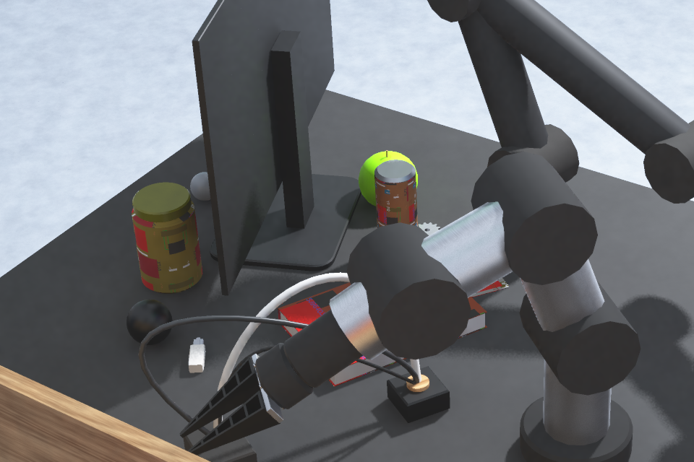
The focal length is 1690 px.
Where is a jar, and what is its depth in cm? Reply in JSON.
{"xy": [166, 237], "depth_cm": 213.2}
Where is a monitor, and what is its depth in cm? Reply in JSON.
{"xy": [268, 136], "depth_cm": 216.1}
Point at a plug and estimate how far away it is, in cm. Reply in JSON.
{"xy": [196, 356], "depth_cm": 205.7}
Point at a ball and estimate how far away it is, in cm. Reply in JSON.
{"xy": [148, 320], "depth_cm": 206.5}
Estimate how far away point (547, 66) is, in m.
2.075
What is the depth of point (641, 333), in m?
2.067
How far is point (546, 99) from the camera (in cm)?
437.9
